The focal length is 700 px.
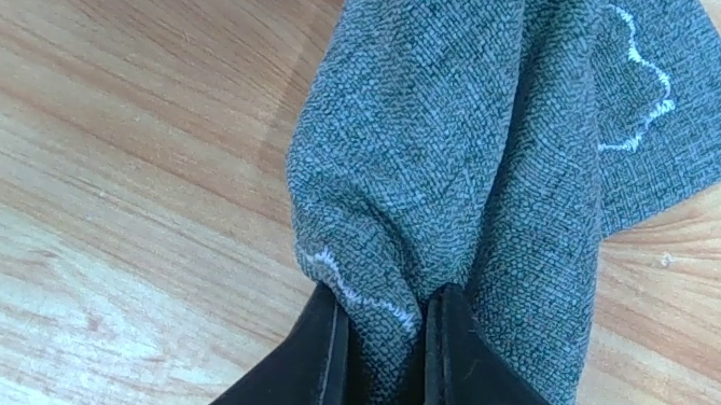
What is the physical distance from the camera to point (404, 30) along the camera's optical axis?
13.3 centimetres

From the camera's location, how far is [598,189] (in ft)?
0.49

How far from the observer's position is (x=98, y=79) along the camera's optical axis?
6.18 inches

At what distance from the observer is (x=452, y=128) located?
0.434ft

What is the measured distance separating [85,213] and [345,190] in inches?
2.41

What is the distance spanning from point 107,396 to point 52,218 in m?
0.04

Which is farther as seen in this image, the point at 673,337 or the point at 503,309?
the point at 673,337

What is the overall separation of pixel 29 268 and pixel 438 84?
95mm

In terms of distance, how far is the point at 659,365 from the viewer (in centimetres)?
16.5

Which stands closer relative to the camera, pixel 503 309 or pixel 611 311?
pixel 503 309

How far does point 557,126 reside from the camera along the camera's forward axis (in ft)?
0.46

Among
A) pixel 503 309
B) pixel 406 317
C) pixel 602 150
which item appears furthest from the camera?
pixel 602 150

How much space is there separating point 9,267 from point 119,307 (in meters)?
0.02

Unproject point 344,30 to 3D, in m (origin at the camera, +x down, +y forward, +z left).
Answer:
(-0.034, 0.139, 0.003)

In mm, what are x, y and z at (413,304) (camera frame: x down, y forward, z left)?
(18, 121, -9)

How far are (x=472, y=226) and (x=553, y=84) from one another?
0.03 meters

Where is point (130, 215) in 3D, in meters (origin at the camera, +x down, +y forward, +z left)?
(0.003, 0.154, 0.050)

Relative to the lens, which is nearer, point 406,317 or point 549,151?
point 406,317

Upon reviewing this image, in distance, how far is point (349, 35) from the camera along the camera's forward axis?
138 mm

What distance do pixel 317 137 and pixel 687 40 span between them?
99mm

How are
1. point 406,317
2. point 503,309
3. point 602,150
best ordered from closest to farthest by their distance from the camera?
point 406,317 < point 503,309 < point 602,150

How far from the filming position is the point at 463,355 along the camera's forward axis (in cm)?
10.1

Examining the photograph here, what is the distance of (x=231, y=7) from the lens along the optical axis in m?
0.16
